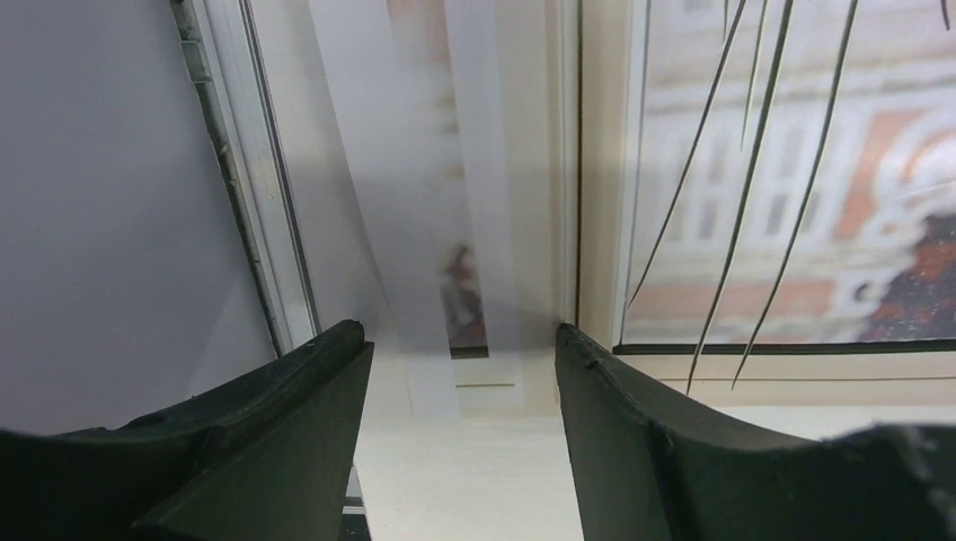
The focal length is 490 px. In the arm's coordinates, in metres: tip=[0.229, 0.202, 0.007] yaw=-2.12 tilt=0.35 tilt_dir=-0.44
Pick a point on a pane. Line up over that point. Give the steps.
Pane: pixel (867, 287)
Where the gripper would land: (458, 331)
Error right in the image ≈ 0.111 m
Error up in the image ≈ 0.021 m
Image right, in the arm's axes = (cos(yaw), sin(yaw)) = (cos(-2.12), sin(-2.12)) = (-0.522, -0.853)
Image up, in the arm's axes = (-sin(yaw), cos(yaw)) = (0.853, -0.522)
Move = error right × image right + error up × image up = 0.111 × (-0.522, -0.853) + 0.021 × (0.853, -0.522) = (-0.040, -0.106) m
Goal = tip + move = (0.229, 0.202) + (-0.040, -0.106) = (0.189, 0.096) m
Length of the move = √((-0.040)² + (-0.106)²) = 0.113 m
Lined up already (within 0.02 m)? 0.113 ≥ 0.02, so no
